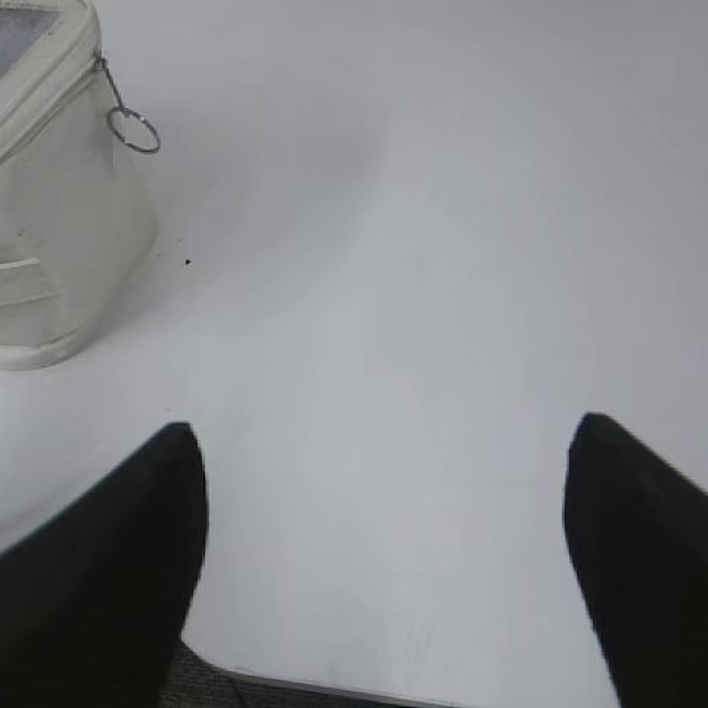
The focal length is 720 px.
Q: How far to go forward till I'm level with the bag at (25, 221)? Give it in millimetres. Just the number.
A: 216
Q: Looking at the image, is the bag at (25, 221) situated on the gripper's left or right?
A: left
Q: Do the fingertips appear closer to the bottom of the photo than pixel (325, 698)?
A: no
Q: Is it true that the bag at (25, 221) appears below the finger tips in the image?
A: no
